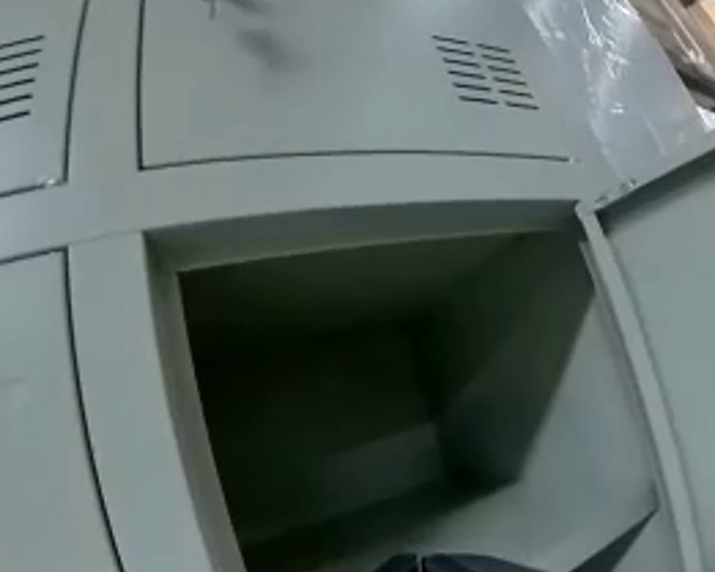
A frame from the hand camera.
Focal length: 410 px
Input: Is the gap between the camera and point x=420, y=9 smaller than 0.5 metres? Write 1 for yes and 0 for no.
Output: 1
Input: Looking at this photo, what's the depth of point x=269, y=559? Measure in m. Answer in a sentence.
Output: It's about 0.386 metres away.
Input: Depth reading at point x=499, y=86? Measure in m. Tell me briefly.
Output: Roughly 0.257 metres from the viewpoint.
